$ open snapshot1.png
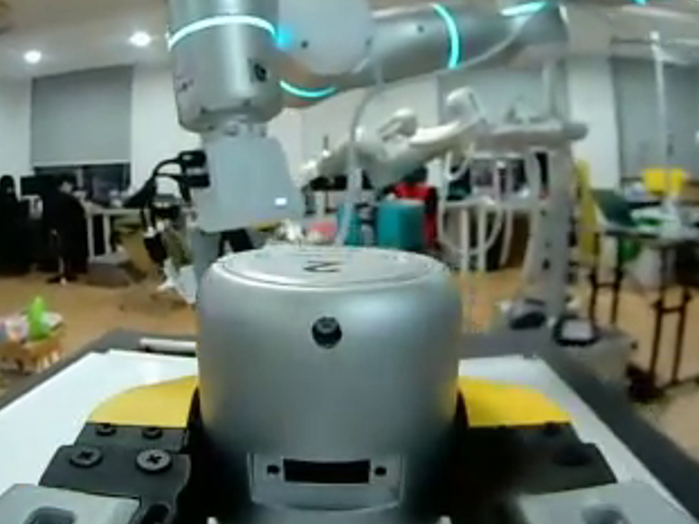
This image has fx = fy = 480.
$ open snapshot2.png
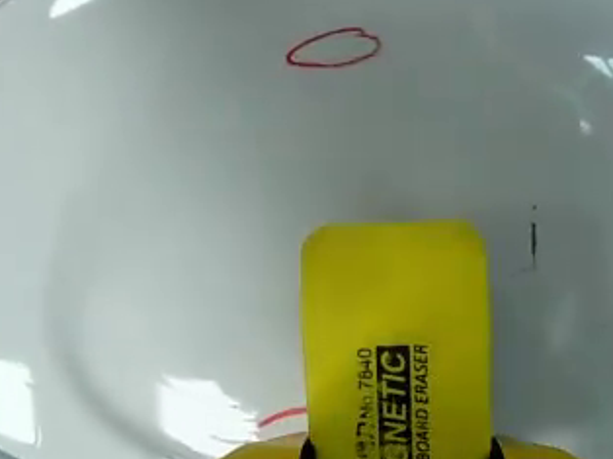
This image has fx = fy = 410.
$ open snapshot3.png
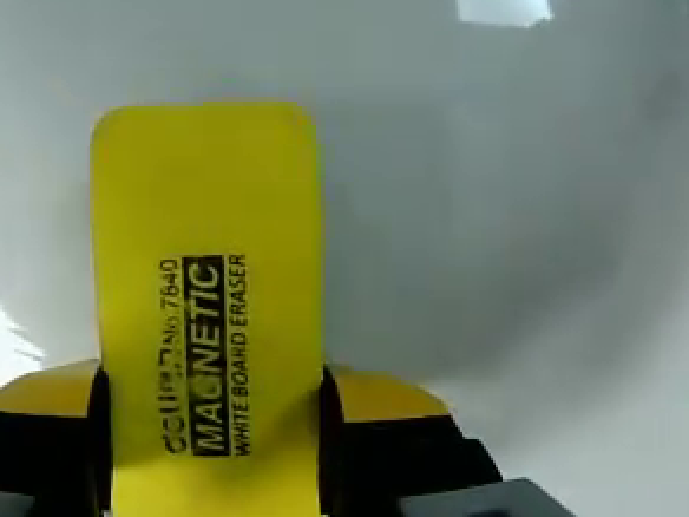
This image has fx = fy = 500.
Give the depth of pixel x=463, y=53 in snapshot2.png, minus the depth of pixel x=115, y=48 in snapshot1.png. -4.08m.
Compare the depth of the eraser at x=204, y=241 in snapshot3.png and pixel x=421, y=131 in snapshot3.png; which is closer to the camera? The eraser at x=204, y=241 in snapshot3.png.
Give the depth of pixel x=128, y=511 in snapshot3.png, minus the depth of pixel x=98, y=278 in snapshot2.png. -0.07m.
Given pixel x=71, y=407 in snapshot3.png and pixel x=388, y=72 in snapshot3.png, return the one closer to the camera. Pixel x=71, y=407 in snapshot3.png.
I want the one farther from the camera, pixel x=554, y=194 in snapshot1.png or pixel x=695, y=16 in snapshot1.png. Pixel x=695, y=16 in snapshot1.png.
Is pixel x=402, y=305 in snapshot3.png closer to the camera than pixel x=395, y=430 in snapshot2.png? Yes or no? No.
